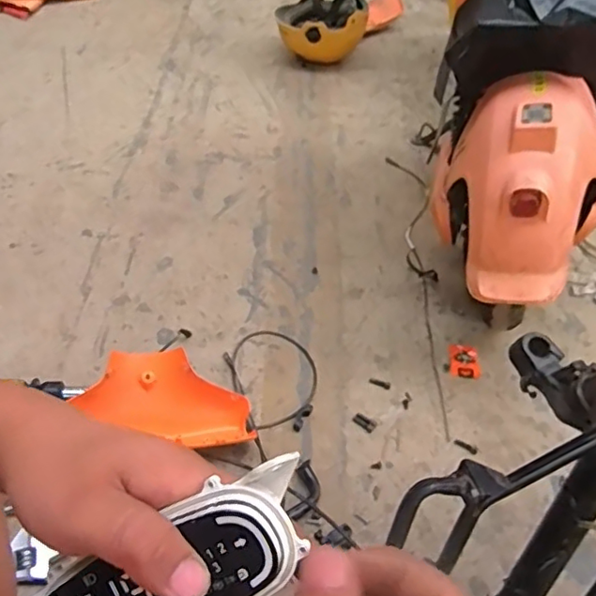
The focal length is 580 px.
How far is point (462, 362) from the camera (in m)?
1.050
